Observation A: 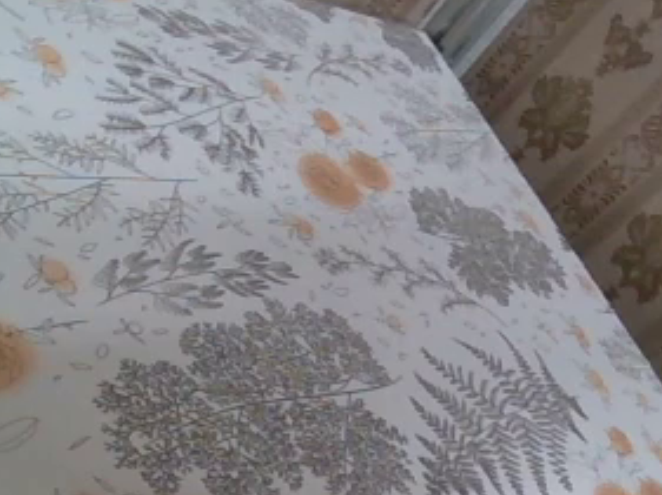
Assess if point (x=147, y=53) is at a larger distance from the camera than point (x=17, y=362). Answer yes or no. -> yes
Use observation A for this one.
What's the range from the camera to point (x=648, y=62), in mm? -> 681 millimetres or so.
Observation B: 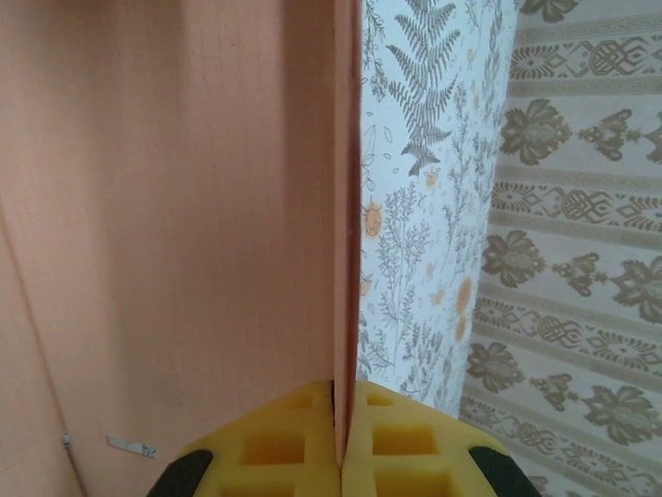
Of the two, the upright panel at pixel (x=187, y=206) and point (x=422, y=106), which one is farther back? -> That's point (x=422, y=106).
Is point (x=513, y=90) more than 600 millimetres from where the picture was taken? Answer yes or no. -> no
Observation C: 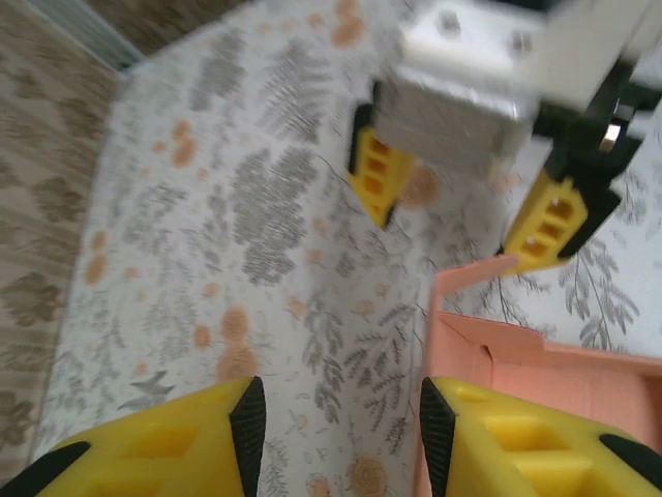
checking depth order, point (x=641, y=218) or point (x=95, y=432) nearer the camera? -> Point (x=95, y=432).
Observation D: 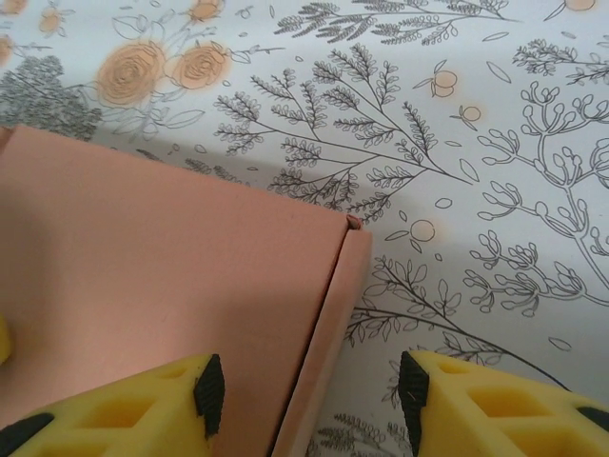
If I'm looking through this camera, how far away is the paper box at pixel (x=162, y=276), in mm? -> The paper box at pixel (x=162, y=276) sits about 117 millimetres away.
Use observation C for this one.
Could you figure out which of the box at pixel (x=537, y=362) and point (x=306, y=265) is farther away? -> Point (x=306, y=265) lies farther out.
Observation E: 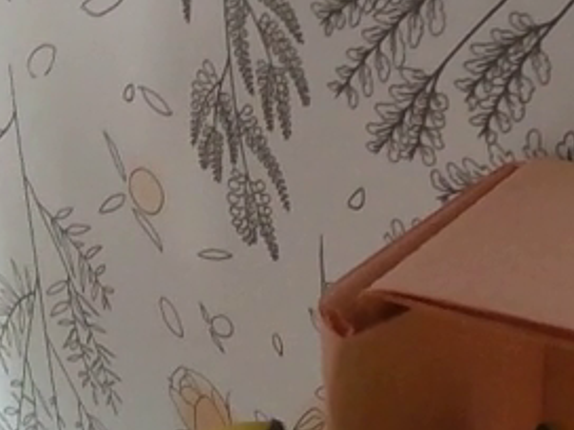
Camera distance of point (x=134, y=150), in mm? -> I'd estimate 155 millimetres.
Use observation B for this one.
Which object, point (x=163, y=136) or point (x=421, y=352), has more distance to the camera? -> Point (x=421, y=352) is deeper.
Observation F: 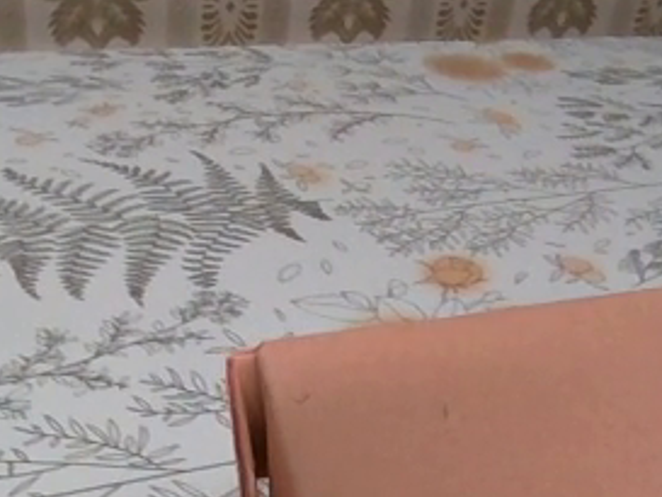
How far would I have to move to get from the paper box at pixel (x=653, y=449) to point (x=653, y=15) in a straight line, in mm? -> roughly 603 millimetres
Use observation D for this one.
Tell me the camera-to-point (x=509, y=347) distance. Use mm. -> Depth: 126 millimetres.
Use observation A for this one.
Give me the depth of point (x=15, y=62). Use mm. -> About 422 millimetres.
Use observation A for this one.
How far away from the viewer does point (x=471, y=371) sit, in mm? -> Approximately 472 millimetres.
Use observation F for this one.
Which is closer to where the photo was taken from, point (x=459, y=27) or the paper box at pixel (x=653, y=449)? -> The paper box at pixel (x=653, y=449), by the look of it.
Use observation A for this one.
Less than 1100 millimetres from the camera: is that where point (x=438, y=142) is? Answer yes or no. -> yes
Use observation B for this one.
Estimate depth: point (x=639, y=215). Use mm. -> About 385 millimetres.
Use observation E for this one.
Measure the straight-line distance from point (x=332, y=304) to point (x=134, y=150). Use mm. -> Estimated: 92 millimetres.
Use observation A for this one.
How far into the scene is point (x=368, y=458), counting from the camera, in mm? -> Maybe 384 millimetres.
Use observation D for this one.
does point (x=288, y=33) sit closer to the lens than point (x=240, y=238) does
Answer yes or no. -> no
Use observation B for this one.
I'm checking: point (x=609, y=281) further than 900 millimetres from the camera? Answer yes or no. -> no
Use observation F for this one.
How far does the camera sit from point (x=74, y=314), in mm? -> Somewhere near 270 millimetres.
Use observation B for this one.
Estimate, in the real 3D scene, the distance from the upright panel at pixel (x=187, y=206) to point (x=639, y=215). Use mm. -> I get 427 millimetres.
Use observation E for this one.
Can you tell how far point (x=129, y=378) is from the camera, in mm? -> Depth: 183 millimetres.
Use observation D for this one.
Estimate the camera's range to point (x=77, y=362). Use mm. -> Point (x=77, y=362) sits about 115 millimetres away.
